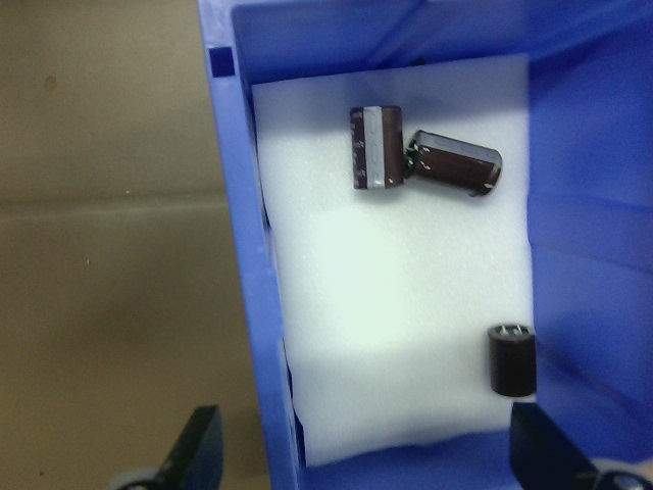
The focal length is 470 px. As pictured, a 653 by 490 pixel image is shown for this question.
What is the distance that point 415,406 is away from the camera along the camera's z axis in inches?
12.37

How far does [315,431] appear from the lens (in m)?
0.304

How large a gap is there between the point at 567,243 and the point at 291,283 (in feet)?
0.546

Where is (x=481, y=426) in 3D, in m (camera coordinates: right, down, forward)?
(0.102, 0.123, 0.318)

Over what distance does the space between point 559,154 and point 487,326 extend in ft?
0.384

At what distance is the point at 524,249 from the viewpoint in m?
0.308

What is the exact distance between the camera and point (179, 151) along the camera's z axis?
1.041ft

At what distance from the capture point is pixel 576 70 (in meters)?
0.253

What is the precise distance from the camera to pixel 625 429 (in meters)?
0.254

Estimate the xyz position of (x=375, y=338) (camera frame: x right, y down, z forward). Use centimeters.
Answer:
(2.9, 6.1, 30.5)

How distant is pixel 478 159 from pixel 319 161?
0.301ft

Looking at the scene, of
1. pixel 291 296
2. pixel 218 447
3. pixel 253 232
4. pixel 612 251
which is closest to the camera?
pixel 218 447

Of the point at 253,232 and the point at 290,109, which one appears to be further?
the point at 290,109

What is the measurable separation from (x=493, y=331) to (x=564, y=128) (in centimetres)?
13.0

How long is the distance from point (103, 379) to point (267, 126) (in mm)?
218

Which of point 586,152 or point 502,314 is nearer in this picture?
point 586,152

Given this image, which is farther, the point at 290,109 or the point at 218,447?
the point at 290,109

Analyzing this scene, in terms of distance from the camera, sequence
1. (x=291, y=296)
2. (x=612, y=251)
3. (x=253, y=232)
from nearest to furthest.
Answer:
(x=253, y=232) → (x=612, y=251) → (x=291, y=296)

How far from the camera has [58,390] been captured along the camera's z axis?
33.6cm

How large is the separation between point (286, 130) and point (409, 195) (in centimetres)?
8.5

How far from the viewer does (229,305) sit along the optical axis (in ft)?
1.116

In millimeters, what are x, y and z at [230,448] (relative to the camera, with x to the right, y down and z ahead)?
(-77, 156, 360)

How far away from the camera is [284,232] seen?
288mm
